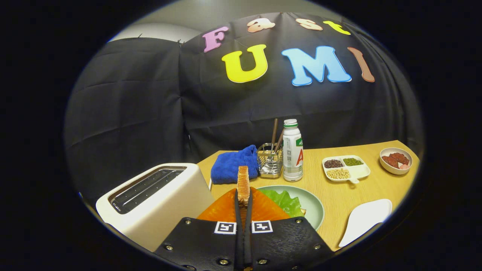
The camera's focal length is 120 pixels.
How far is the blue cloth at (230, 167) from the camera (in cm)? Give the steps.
Real size: about 17.0 cm
Edges: (211, 173), (257, 160)
Size in pixels = sqrt((257 - 211)^2 + (173 - 160)^2) = 48 px
Distance from the camera = focal length * real size / size in pixels = 120 * 17.0 / 48 = 42.5 cm
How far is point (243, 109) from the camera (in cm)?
72.3
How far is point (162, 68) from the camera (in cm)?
68.3
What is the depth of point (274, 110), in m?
0.650
